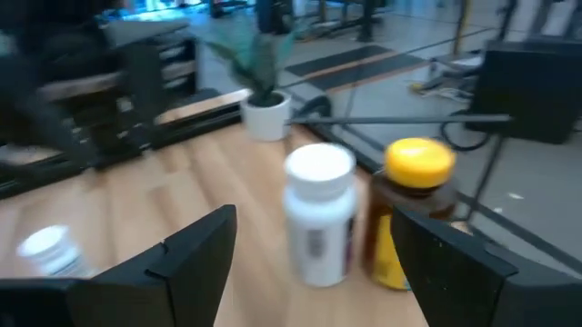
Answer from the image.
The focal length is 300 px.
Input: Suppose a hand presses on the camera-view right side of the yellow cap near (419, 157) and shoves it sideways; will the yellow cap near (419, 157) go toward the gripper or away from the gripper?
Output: toward the gripper
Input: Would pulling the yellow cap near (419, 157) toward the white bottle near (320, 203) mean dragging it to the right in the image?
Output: no
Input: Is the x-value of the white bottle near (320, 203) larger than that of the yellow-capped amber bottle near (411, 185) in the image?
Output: no
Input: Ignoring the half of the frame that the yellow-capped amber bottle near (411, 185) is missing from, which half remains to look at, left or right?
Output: right
